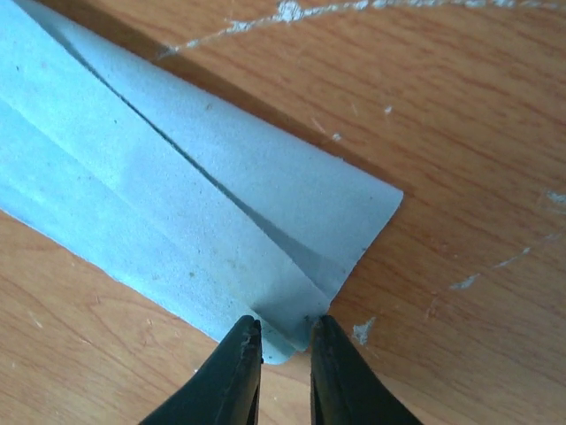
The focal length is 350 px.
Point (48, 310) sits 12 cm from the camera.
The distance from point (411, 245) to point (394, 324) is 2 cm.
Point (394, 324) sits 9 cm from the camera.
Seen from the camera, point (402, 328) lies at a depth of 9 cm.
